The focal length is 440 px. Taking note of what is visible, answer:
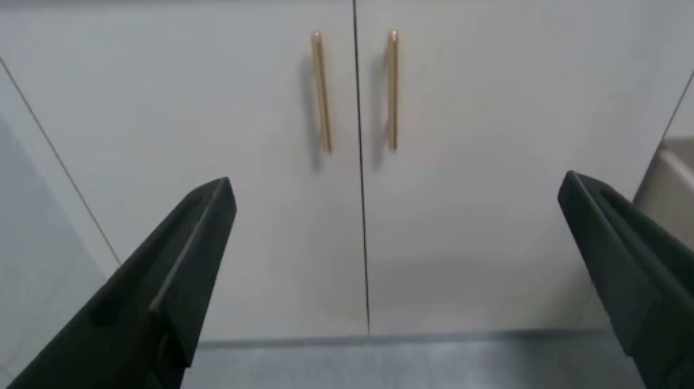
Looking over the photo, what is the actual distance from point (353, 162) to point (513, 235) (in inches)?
11.74

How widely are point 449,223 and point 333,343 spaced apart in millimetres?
479

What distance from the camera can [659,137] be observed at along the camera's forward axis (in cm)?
58.0

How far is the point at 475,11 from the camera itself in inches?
18.85

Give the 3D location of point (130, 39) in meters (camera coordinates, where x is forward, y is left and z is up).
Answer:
(0.506, 0.242, 0.174)

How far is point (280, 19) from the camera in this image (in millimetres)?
487

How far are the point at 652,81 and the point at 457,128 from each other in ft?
0.81

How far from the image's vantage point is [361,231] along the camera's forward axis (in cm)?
69.9

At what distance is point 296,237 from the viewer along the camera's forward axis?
706mm

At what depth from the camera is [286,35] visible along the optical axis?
0.50 metres

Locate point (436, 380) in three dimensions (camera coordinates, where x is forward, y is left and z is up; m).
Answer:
(0.919, -0.192, -0.400)

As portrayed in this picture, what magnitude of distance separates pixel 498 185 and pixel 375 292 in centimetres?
30.6

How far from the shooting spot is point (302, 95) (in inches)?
21.54

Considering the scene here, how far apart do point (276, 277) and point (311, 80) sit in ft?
1.24

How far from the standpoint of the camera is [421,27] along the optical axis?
1.613 feet

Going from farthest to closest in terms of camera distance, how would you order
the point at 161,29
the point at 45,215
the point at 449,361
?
the point at 449,361
the point at 45,215
the point at 161,29

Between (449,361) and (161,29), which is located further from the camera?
(449,361)

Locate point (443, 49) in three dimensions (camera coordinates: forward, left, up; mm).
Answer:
(507, -111, 168)

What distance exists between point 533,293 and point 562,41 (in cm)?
48.6

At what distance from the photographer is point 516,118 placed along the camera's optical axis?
1.847 feet

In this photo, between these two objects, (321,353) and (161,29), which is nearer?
(161,29)

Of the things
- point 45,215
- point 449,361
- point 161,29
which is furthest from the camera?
point 449,361

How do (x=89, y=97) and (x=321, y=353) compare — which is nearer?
(x=89, y=97)
